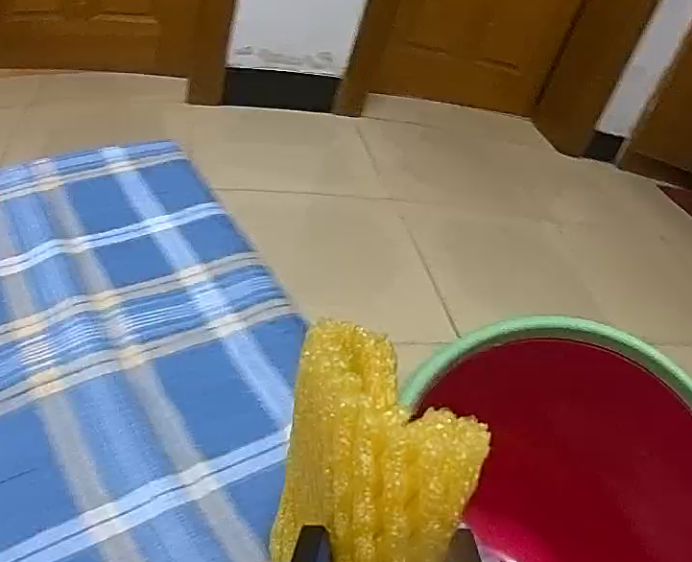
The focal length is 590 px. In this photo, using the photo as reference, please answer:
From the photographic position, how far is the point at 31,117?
4.830 ft

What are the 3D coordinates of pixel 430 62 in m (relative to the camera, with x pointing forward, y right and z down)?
(2.007, 0.284, -0.792)

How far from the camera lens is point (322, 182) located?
1.479 meters

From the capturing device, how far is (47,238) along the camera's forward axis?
0.934 ft

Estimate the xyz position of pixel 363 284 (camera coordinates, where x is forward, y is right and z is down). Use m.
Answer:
(1.206, 0.035, 0.007)

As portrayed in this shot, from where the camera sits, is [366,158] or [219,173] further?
[366,158]

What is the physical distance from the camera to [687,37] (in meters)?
1.793

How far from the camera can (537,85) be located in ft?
7.186

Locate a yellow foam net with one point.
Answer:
[376, 519]

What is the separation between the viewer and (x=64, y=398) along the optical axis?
215 millimetres

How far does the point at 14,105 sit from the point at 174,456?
67.66 inches

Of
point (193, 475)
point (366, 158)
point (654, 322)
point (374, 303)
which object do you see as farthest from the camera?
point (366, 158)

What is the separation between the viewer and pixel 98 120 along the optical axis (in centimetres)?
150.9

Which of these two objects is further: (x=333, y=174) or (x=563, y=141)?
(x=563, y=141)

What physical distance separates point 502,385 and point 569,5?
2.089m

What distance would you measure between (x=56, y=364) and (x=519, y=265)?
1.303 m

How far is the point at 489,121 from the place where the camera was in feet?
6.987

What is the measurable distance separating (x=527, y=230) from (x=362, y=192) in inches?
18.10
